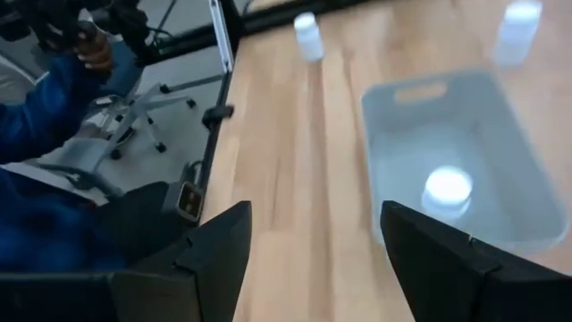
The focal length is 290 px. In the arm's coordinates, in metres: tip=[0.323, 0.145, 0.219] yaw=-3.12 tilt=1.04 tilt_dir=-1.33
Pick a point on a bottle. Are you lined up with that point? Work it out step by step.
Bottle: at (447, 189)
Going straight down, the gripper lands at: (378, 310)
Offset right in the picture ≈ 0.079 m
Offset up in the picture ≈ 0.079 m
Picture right, in the arm's axes = (cos(yaw), sin(yaw)) = (cos(-3.12), sin(-3.12)) = (-1.000, -0.022)
Picture up, in the arm's axes = (-sin(yaw), cos(yaw)) = (0.022, -1.000)
Move = offset right × picture right + offset up × picture up = 0.079 × (-1.000, -0.022) + 0.079 × (0.022, -1.000) = (-0.077, -0.081) m
New position = tip + move = (0.323, 0.145) + (-0.077, -0.081) = (0.246, 0.064) m
Length of the move = √((-0.077)² + (-0.081)²) = 0.112 m
Lined up (within 0.02 m)? 0.112 ≥ 0.02, so no
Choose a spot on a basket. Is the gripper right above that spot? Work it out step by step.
Basket: at (483, 142)
Going straight down, the gripper lands at: (378, 310)
Offset right in the picture ≈ 0.153 m
Offset up in the picture ≈ 0.172 m
Picture right, in the arm's axes = (cos(yaw), sin(yaw)) = (cos(-3.12), sin(-3.12)) = (-1.000, -0.022)
Picture up, in the arm's axes = (-sin(yaw), cos(yaw)) = (0.022, -1.000)
Move = offset right × picture right + offset up × picture up = 0.153 × (-1.000, -0.022) + 0.172 × (0.022, -1.000) = (-0.149, -0.175) m
New position = tip + move = (0.323, 0.145) + (-0.149, -0.175) = (0.174, -0.030) m
Length of the move = √((-0.149)² + (-0.175)²) = 0.230 m
Lined up (within 0.02 m)? 0.230 ≥ 0.02, so no
